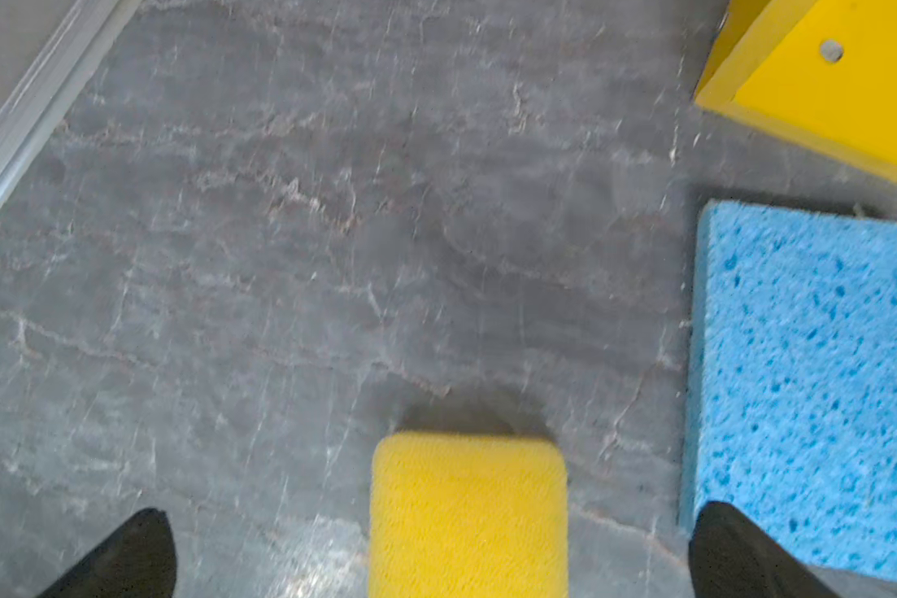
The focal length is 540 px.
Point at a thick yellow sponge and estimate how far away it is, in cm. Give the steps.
Location: (469, 521)
Edge pixels: (368, 589), (567, 589)
Size in the image = 567 - 368 = 199 px
True size ~ 6.8 cm
Depth = focal length * true size / size in the image = 540 * 6.8 / 199 = 18.5 cm
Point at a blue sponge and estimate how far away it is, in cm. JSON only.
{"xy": [800, 444], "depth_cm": 19.8}
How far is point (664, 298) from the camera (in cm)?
22.8
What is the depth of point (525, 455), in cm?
19.7
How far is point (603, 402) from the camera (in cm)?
22.1
